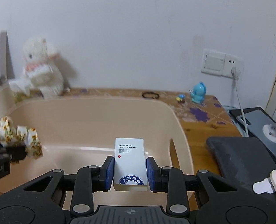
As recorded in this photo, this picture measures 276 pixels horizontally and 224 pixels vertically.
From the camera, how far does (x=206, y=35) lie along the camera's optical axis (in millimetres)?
499

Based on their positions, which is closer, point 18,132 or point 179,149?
point 18,132

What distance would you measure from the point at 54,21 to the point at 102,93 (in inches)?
13.18

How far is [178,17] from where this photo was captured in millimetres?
473

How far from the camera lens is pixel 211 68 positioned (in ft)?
1.833

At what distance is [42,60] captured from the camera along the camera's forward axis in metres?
0.454

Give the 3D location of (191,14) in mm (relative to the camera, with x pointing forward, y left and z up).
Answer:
(463, -181, 331)

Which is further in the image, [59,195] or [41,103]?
[41,103]

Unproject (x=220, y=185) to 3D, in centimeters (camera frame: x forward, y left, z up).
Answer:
(7.5, -4.6, -4.0)

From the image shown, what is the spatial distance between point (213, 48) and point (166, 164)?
1.543 feet

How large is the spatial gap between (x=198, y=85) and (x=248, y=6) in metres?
0.389

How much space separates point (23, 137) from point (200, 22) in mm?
582

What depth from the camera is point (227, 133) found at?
0.407 meters

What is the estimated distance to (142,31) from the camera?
1.664ft

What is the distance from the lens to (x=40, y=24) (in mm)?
476

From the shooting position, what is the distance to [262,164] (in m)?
0.236

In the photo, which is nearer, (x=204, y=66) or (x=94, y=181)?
(x=94, y=181)
